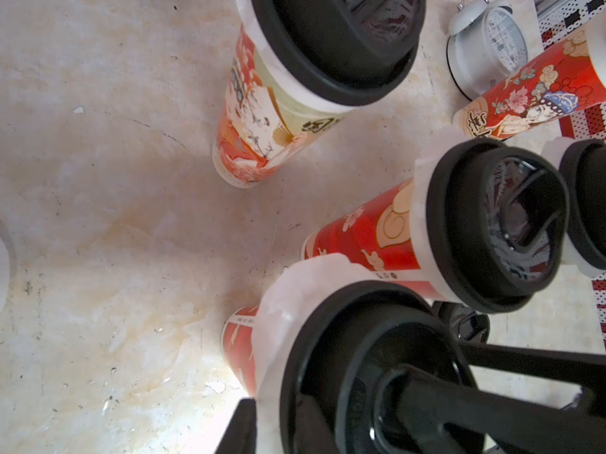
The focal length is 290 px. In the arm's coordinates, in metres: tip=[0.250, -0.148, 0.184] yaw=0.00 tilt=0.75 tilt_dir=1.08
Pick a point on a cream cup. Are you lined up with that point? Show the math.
Cream cup: pixel (281, 106)
Going straight down, the gripper lands at: (274, 412)
Gap right in the image ≈ 0.018 m
Gap up in the image ≈ 0.128 m
Image right, in the arm's axes = (cos(yaw), sin(yaw)) = (cos(0.00), sin(0.00)) = (1.000, 0.000)
Image up, in the arm's axes = (-sin(yaw), cos(yaw)) = (0.000, 1.000)
Move = gap right · image right + gap up · image up = 0.018 · (1.000, 0.000) + 0.128 · (0.000, 1.000) = (0.018, 0.128) m
Goal = tip + move = (0.250, -0.148) + (0.018, 0.128) = (0.268, -0.020) m
Distance to move = √(0.018² + 0.128²) = 0.129 m
Lined up (within 0.02 m)? 0.129 ≥ 0.02, so no
